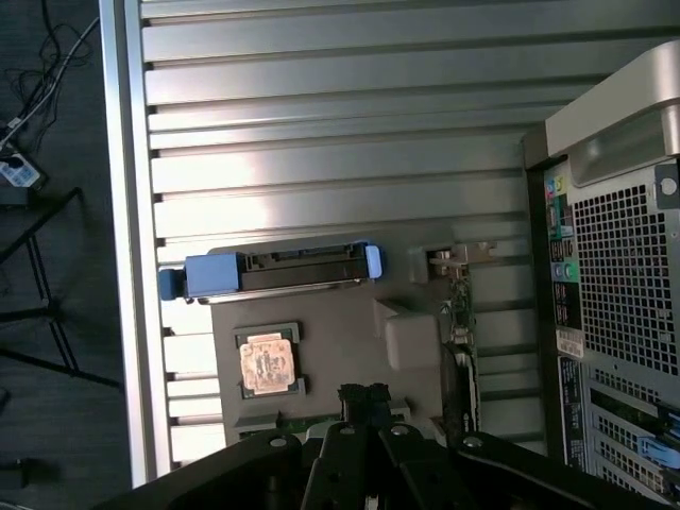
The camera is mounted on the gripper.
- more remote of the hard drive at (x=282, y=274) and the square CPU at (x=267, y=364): the square CPU
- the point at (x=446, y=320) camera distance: 35.8 cm
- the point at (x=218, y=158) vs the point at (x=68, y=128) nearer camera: the point at (x=218, y=158)
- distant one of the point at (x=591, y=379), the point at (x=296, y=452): the point at (x=591, y=379)
